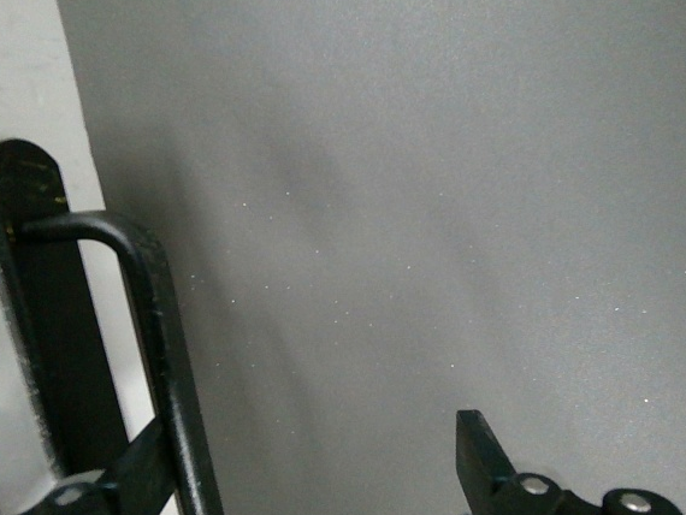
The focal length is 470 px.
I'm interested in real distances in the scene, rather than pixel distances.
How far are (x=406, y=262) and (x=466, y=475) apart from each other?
0.496 feet

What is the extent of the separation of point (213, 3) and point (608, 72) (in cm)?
21.7

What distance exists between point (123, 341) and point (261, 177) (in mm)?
137

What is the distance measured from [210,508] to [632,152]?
0.263 meters

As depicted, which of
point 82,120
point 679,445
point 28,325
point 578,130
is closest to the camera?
point 28,325

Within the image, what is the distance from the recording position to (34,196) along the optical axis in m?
0.140

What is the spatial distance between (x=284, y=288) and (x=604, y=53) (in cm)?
21.9

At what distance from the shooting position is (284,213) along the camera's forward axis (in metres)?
0.277

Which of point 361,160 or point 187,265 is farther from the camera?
point 187,265

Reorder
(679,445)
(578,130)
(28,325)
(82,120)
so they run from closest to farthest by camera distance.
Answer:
(28,325)
(82,120)
(578,130)
(679,445)

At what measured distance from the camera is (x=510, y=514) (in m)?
0.093

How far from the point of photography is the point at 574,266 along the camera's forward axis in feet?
0.869

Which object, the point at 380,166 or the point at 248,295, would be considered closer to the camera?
the point at 380,166

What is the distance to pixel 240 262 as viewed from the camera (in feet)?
0.935

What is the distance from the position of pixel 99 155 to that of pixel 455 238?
0.218 m

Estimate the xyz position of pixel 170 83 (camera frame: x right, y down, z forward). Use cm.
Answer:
(-9.9, -10.0, 27.0)

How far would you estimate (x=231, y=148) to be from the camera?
0.895ft

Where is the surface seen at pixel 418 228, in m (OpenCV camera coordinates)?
(0.044, -0.017, 0.270)

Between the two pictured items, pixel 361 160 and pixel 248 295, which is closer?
pixel 361 160

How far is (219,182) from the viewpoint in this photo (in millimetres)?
277

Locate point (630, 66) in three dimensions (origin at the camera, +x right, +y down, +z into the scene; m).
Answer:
(0.151, -0.101, 0.243)

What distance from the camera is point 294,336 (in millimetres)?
290

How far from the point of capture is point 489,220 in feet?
0.870
